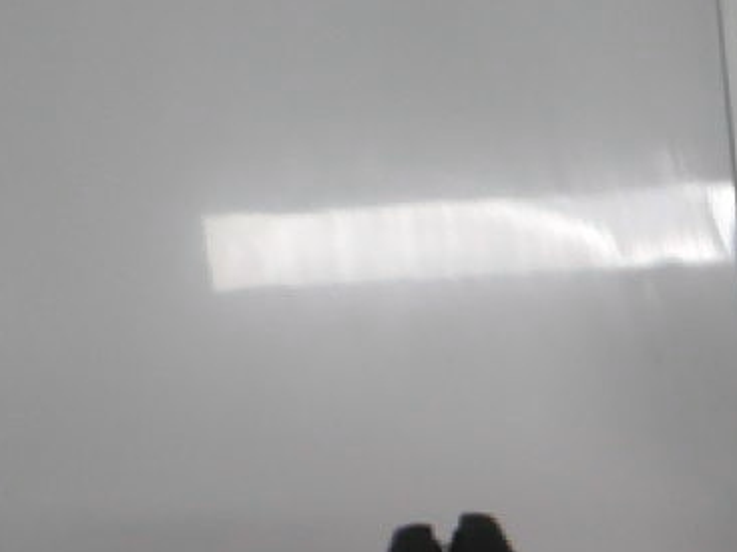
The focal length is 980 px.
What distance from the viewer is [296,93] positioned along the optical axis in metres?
0.383

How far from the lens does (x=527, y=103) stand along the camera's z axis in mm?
382

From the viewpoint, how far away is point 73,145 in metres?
0.370

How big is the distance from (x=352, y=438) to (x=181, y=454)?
0.055 meters

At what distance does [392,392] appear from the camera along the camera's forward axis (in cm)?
33.2

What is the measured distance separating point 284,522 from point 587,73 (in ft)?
0.684

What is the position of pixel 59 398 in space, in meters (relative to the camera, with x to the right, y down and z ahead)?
(-0.100, 0.040, 0.330)

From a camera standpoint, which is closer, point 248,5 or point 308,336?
point 308,336

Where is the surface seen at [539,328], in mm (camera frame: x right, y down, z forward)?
(60, 18, 342)

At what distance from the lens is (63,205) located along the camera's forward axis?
360 mm

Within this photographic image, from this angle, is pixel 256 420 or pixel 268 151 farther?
pixel 268 151

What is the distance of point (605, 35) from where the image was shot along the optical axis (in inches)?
15.50

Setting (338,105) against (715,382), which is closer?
(715,382)

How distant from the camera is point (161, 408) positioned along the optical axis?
328mm

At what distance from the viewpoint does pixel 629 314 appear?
344 mm

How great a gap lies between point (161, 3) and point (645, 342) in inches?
8.85

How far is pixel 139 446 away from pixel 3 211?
0.100 metres

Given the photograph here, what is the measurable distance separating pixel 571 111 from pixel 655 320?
9.1 cm

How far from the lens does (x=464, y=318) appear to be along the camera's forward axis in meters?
0.344

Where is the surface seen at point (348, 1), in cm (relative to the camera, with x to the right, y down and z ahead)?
(-0.7, -10.9, 39.9)

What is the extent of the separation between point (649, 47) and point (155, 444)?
9.55 inches
